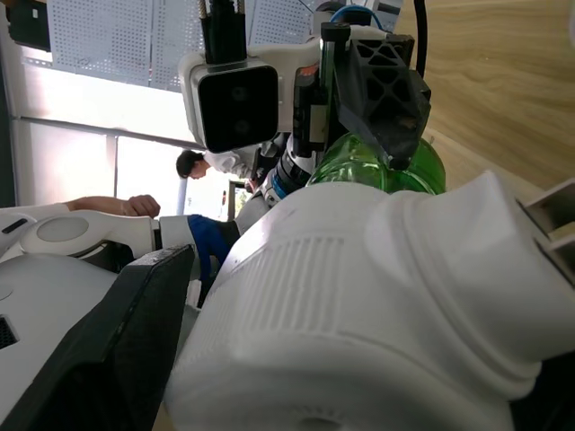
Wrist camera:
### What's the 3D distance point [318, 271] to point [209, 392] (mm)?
30

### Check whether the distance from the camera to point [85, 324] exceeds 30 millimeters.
yes

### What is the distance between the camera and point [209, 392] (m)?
0.063

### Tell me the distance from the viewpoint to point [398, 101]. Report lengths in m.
0.104

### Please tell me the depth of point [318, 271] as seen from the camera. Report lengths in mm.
66

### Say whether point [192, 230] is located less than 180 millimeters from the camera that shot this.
no

